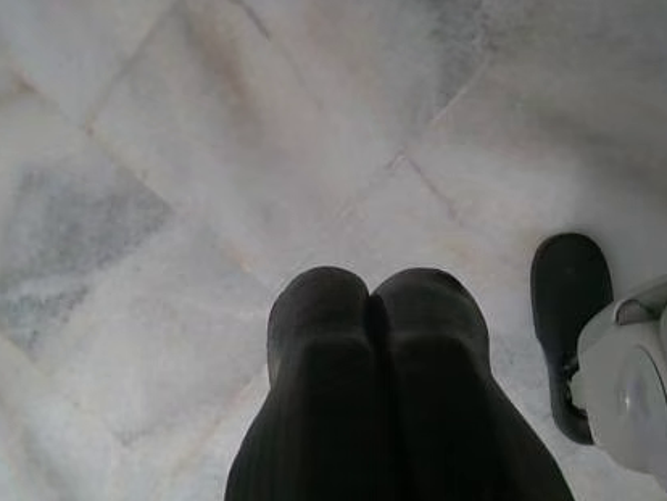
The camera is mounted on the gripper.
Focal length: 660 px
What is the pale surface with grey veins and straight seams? It is a floor of marble-like tiles.
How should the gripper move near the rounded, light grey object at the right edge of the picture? Slowly, without bumping it.
Has the spot at pixel [492, 219] got more than 130 cm of space between it and the camera? Answer yes or no. No.
Out of the spot at pixel [580, 68] and the spot at pixel [129, 329], which one is the farther away? Reply in plain English. Looks like the spot at pixel [129, 329].
The spot at pixel [44, 393] is how far from the camera, in cm? Reply in plain English. The spot at pixel [44, 393] sits about 72 cm away.
For this image, is the pale tiled floor at [124, 176] less than 50 cm away from the camera? Answer yes or no. No.
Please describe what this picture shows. The picture shows two dark gripper fingers over a pale, marble-like tiled floor, with a light grey rounded object and a dark, elongated part beside it at the right.
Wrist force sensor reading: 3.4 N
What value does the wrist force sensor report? The wrist force sensor reports 3.4 N.
